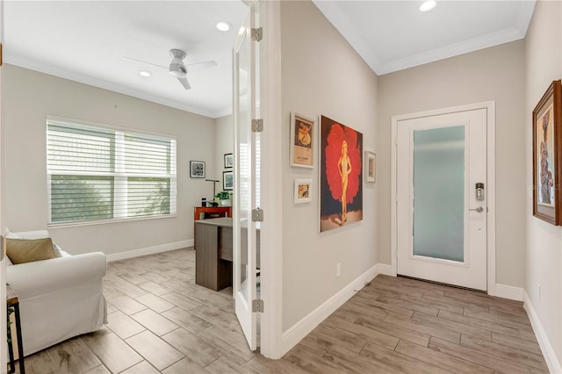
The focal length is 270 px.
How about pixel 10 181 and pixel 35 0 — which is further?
pixel 10 181

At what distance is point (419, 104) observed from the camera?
3.55 meters

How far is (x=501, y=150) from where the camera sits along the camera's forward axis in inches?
120

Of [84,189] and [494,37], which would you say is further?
[84,189]

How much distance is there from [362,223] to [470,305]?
136cm

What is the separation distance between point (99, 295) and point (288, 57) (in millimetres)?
2519

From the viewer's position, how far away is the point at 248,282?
206cm

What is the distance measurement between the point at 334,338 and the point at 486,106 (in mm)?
3070

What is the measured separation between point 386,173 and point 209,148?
3921 millimetres

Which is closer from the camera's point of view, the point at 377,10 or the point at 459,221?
the point at 377,10

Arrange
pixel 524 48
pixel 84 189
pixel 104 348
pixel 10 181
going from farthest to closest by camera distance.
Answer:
pixel 84 189 → pixel 10 181 → pixel 524 48 → pixel 104 348

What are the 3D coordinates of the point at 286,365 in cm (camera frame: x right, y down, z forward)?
(4, 124, 187)

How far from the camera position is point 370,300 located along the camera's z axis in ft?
9.59

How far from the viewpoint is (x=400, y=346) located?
6.89 feet

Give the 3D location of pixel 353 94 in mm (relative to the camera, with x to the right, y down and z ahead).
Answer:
(843, -1078, 3137)

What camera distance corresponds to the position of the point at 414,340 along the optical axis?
2.19 meters

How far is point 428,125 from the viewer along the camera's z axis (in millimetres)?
3490

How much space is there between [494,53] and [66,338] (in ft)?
16.6

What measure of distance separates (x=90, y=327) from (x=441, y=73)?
4.61 meters

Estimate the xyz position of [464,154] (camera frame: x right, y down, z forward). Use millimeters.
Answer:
(2219, -388, 3266)

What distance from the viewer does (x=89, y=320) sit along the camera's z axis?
87.7 inches

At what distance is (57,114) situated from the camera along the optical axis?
3.88m

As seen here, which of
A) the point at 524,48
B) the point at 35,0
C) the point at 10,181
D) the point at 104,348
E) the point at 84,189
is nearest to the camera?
the point at 104,348
